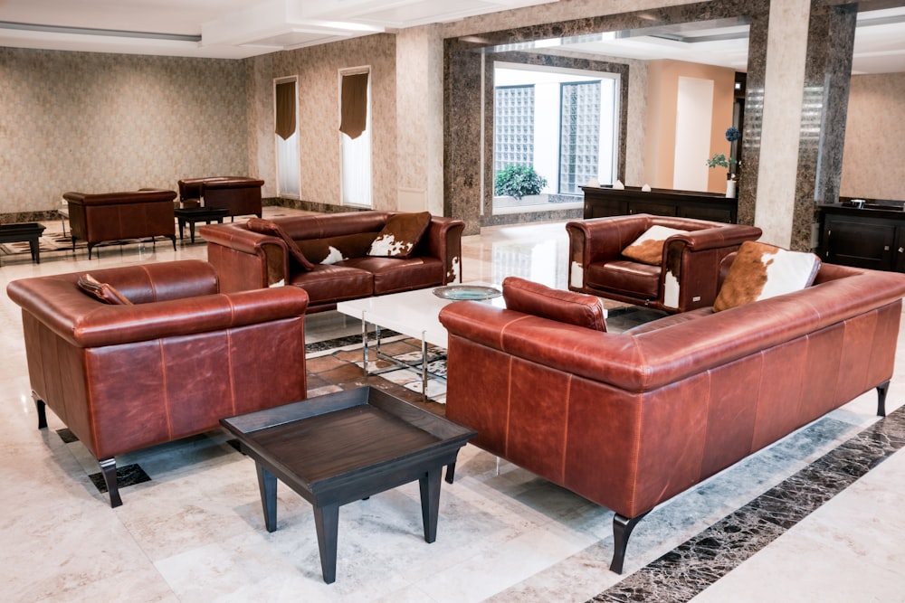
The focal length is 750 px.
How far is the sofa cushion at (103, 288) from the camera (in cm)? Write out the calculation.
Edges: (79, 277), (131, 304)
Actual span ≈ 24.6 cm
Apparent span = sqrt((131 - 79)^2 + (304 - 277)^2) = 59 px
Distance from the camera = focal length * actual span / apparent span = 750 * 24.6 / 59 = 312.7 cm
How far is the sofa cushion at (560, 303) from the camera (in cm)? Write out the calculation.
Edges: (502, 290), (605, 316)
Actual span ≈ 39.0 cm
Apparent span = sqrt((605 - 502)^2 + (316 - 290)^2) = 106 px
Distance from the camera = focal length * actual span / apparent span = 750 * 39.0 / 106 = 275.9 cm
